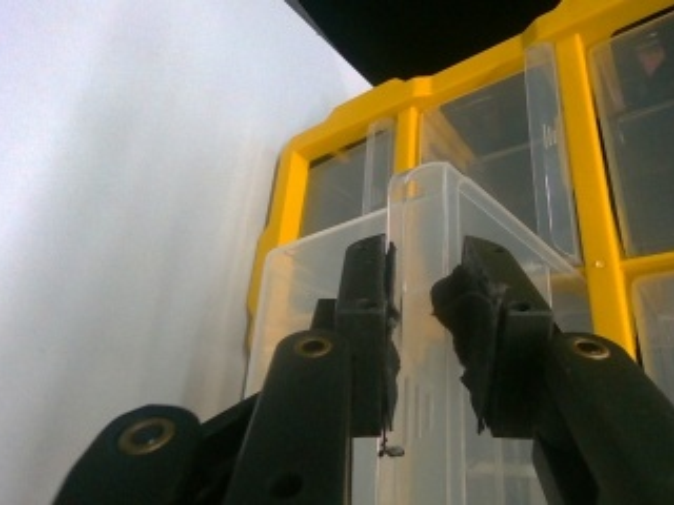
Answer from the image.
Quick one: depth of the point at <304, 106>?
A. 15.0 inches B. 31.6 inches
A.

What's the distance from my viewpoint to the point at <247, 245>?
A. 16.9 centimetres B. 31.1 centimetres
B.

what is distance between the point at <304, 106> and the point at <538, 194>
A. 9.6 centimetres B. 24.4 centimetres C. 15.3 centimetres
B.

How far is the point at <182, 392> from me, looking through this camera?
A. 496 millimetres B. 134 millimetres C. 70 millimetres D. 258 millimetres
D.

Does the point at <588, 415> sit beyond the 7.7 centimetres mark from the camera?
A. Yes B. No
B.

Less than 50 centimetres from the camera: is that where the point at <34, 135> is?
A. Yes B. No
A.

